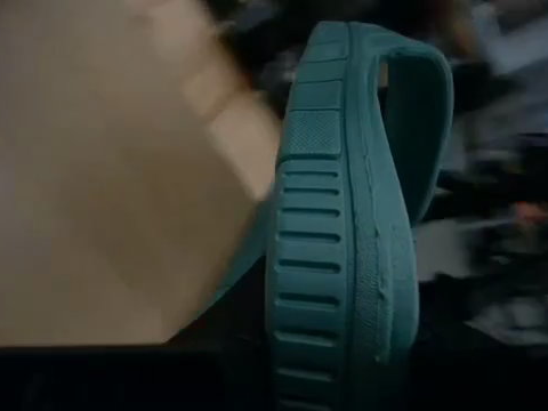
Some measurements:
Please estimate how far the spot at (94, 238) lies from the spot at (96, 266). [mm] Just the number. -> 15
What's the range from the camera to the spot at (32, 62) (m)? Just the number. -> 0.198
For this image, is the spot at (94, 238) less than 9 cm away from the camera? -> Nope
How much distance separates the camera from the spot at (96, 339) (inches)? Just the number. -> 7.1
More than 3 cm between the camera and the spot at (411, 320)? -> Yep
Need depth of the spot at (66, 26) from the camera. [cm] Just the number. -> 22.1
